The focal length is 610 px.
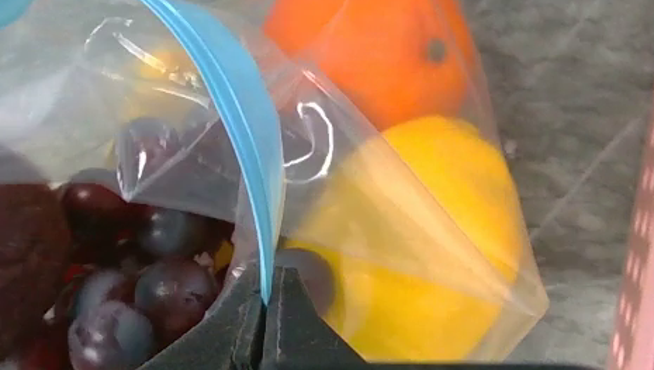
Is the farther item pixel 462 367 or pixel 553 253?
pixel 553 253

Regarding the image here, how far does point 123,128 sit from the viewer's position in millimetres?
183

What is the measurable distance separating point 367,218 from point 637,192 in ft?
0.365

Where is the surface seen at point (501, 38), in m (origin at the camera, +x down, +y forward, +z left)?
(-0.058, 0.246, -0.068)

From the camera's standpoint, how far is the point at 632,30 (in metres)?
0.233

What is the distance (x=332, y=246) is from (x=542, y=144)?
0.112 meters

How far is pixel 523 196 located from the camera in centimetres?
24.5

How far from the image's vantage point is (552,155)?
9.53 inches

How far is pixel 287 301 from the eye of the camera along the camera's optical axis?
11.4 centimetres

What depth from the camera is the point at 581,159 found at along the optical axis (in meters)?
0.239

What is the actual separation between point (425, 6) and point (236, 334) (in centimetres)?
14.4

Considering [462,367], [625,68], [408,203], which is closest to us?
[462,367]

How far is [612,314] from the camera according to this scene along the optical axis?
0.782 ft

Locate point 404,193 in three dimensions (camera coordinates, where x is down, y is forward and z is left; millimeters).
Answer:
(3, 178, -22)

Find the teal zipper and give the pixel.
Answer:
(213,54)

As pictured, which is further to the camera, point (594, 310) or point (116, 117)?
point (594, 310)

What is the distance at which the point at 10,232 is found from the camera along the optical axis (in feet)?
0.523

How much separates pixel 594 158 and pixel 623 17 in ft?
0.174
